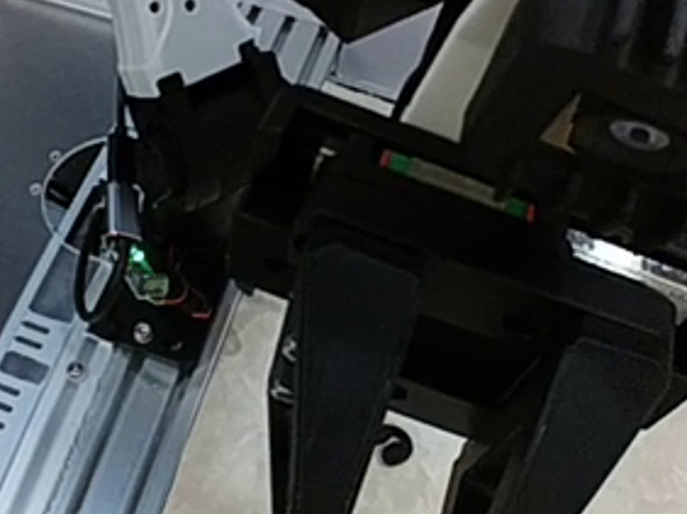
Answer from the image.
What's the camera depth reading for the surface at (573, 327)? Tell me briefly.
Maybe 13.9 centimetres.

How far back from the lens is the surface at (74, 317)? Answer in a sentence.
I'd say 49.1 centimetres.

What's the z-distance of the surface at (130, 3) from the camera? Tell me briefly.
38.5 centimetres from the camera.

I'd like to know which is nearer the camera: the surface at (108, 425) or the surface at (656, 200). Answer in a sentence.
The surface at (656, 200) is the nearer one.

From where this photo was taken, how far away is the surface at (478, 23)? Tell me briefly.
Around 12.8 centimetres.

